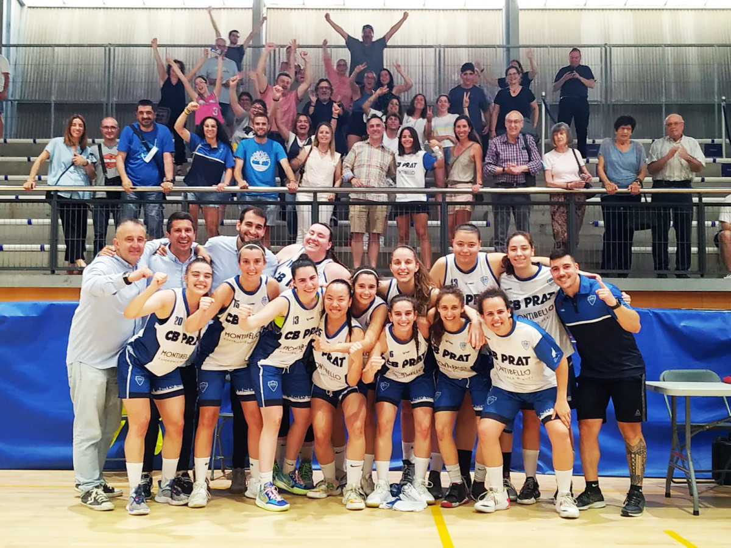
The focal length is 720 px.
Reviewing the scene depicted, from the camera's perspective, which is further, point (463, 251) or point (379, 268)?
point (379, 268)

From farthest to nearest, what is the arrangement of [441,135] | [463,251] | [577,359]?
1. [441,135]
2. [577,359]
3. [463,251]

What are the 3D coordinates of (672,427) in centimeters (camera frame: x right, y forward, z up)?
(242, 565, -121)

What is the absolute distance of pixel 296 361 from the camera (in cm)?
552

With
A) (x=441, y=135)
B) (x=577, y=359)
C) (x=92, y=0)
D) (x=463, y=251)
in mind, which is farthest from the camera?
(x=92, y=0)

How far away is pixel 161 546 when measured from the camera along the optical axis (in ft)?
13.9

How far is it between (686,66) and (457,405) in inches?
465

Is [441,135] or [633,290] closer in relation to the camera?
[633,290]

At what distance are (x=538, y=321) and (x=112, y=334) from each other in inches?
127

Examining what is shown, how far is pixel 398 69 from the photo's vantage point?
10555 millimetres

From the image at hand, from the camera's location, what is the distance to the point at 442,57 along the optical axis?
14.4 meters

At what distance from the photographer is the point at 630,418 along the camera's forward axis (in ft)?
17.3

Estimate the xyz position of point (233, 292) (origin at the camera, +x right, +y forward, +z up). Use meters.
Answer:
(-0.98, 5.29, -0.14)

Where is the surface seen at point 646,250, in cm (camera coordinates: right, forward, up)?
(319, 814, 27)

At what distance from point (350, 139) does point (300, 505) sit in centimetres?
536

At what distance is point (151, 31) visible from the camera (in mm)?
14867

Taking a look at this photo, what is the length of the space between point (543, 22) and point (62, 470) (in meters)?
12.7

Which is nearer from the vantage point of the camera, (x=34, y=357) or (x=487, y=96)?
(x=34, y=357)

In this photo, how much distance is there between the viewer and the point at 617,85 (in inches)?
561

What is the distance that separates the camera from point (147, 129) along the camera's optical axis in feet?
26.3

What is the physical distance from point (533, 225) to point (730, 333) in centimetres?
254

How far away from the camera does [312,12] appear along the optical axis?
14.8m

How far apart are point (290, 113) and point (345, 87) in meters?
0.97
